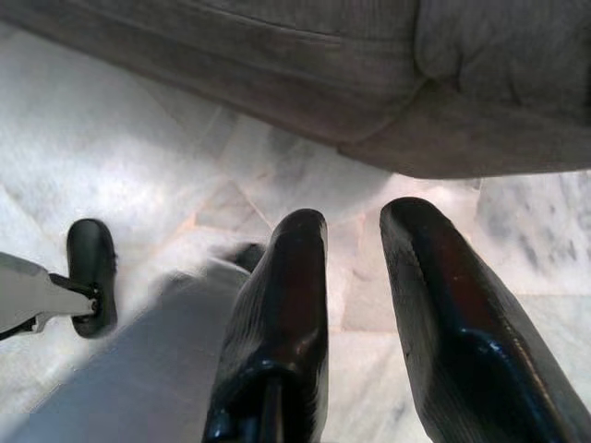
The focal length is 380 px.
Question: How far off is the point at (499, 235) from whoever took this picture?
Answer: 75.6 centimeters.

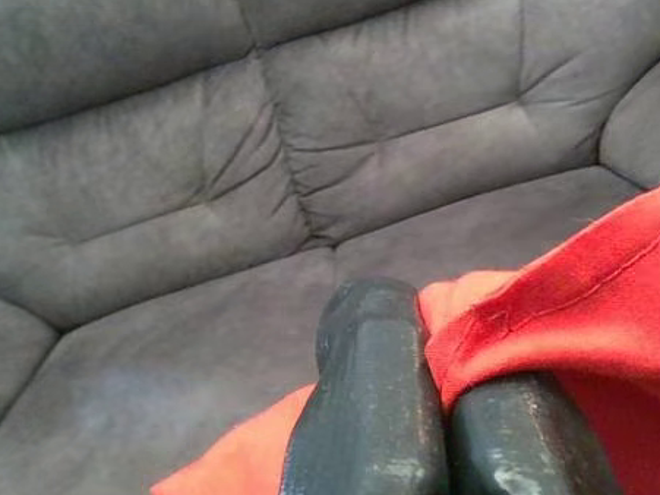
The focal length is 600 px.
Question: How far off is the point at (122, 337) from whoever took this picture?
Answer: 86.5 centimeters.

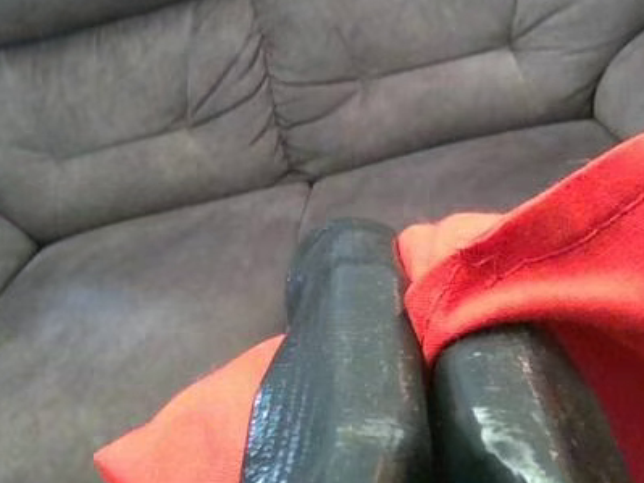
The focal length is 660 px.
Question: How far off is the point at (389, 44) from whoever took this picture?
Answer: 93.9 centimeters.

